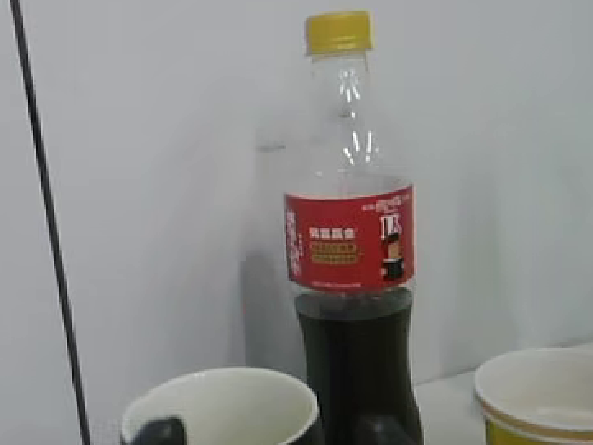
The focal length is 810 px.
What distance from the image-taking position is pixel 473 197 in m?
0.525

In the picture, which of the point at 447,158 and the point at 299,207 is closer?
the point at 299,207

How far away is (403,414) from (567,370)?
82 millimetres

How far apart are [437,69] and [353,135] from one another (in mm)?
143

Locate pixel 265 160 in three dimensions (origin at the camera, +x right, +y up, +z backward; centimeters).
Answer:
(-1.8, 3.6, -46.4)

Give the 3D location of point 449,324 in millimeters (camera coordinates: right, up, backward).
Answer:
(100, -67, -536)

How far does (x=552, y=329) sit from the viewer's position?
0.572 meters

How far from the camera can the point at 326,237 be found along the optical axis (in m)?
0.370

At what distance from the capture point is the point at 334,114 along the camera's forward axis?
378mm

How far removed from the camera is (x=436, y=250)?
20.53 inches

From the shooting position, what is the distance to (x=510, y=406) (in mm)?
331

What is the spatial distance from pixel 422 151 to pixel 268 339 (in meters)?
0.148

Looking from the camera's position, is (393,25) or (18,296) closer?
(18,296)

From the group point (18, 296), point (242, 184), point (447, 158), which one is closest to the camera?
point (18, 296)

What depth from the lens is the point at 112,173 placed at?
430mm

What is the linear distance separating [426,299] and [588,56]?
0.613 feet

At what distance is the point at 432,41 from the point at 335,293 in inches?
7.57

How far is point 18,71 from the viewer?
1.321 feet

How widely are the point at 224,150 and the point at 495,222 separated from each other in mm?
193

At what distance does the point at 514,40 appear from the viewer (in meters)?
0.515

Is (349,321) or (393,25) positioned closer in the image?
(349,321)

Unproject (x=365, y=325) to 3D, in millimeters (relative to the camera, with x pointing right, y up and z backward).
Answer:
(32, -48, -377)

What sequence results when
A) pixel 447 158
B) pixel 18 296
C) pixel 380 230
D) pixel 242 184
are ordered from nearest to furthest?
pixel 380 230
pixel 18 296
pixel 242 184
pixel 447 158
